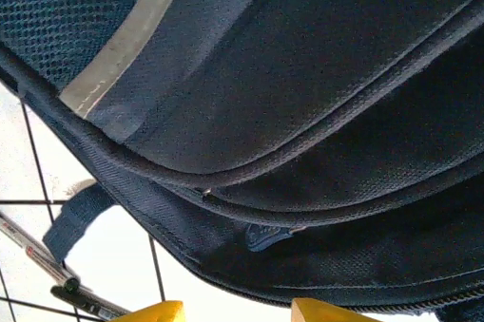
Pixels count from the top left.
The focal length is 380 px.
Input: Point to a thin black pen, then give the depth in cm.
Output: (20, 238), 32 cm
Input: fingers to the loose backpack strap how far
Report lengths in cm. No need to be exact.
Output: 22 cm
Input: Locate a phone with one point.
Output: I don't see any phone in this image.
